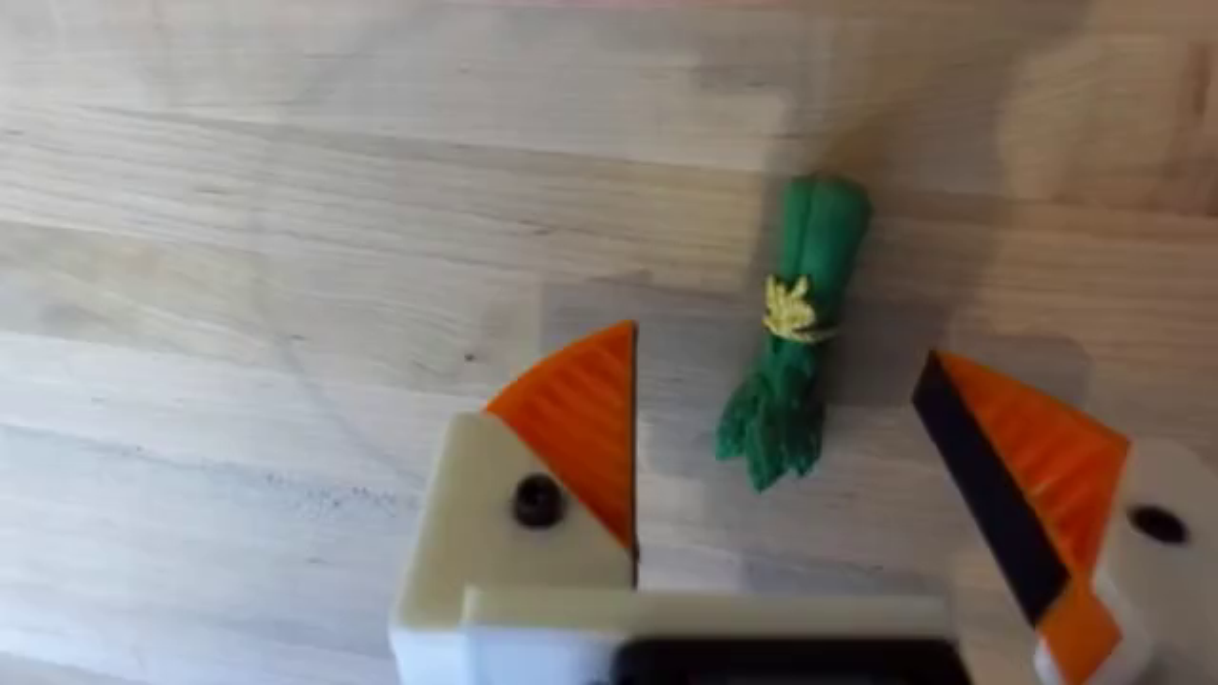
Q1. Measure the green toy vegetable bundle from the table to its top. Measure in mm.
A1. About 26 millimeters

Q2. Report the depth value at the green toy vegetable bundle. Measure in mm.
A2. About 217 millimeters

